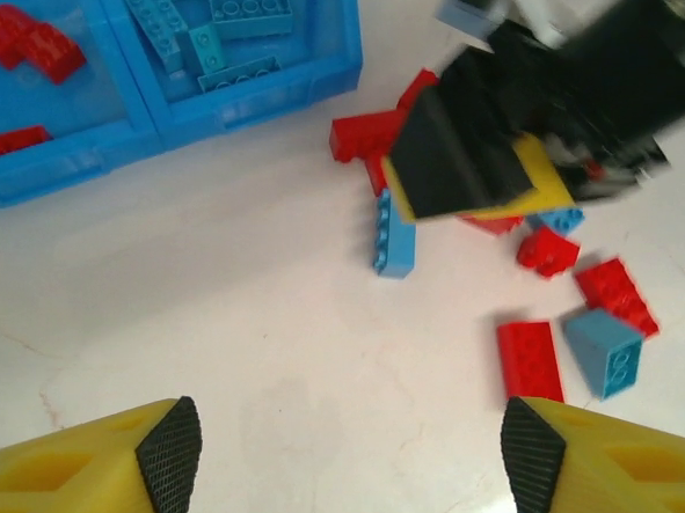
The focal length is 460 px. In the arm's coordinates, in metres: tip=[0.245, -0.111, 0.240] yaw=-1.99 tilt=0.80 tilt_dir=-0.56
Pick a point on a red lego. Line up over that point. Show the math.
Red lego: at (525, 342)
Where the gripper would land: (305, 415)
Error right in the picture ~ 0.152 m
Error up in the picture ~ 0.046 m
Picture right, in the arm's axes = (cos(yaw), sin(yaw)) = (cos(-1.99), sin(-1.99)) = (-0.407, -0.913)
Picture up, in the arm's axes = (-sin(yaw), cos(yaw)) = (0.913, -0.407)
Move = error right * picture right + error up * picture up = 0.152 * (-0.407, -0.913) + 0.046 * (0.913, -0.407) = (-0.020, -0.157) m
New position = tip + move = (0.245, -0.111) + (-0.020, -0.157) = (0.225, -0.268) m
Distance to move = sqrt((-0.020)**2 + (-0.157)**2) = 0.158 m
Already lined up (within 0.02 m)? 0.158 >= 0.02, so no
